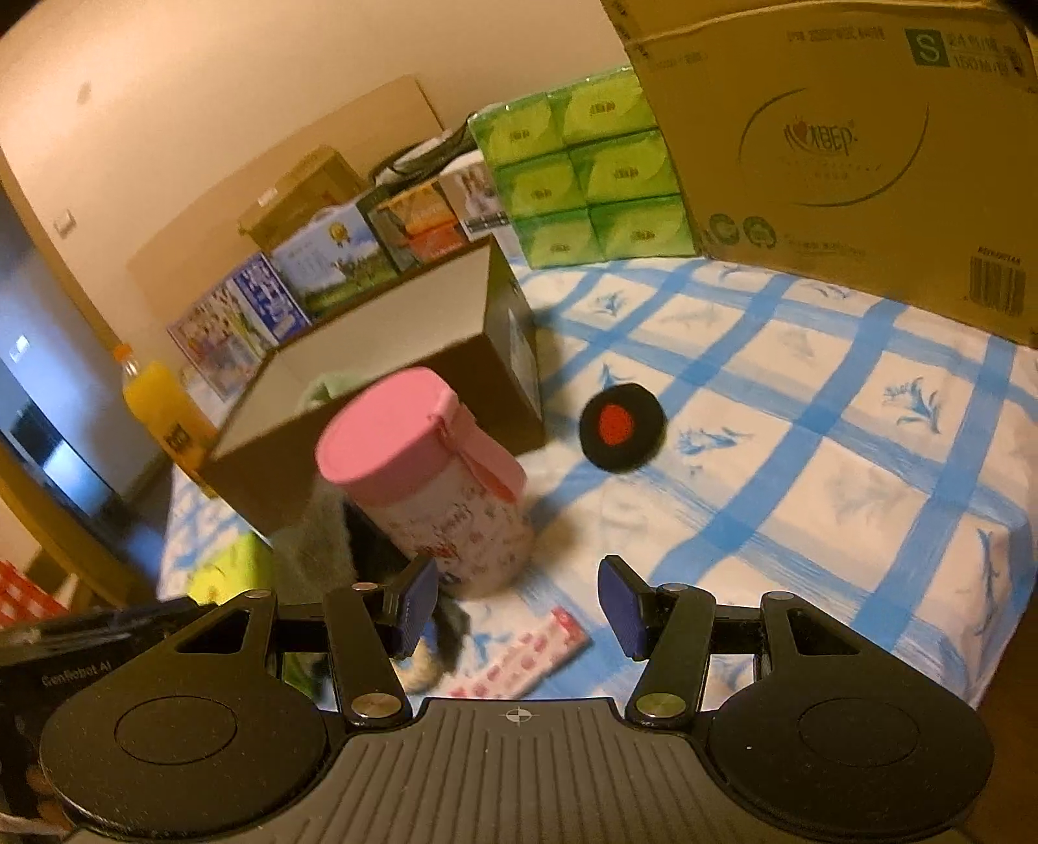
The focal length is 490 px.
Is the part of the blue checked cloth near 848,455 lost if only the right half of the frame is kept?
No
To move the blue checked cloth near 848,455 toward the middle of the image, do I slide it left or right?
Left
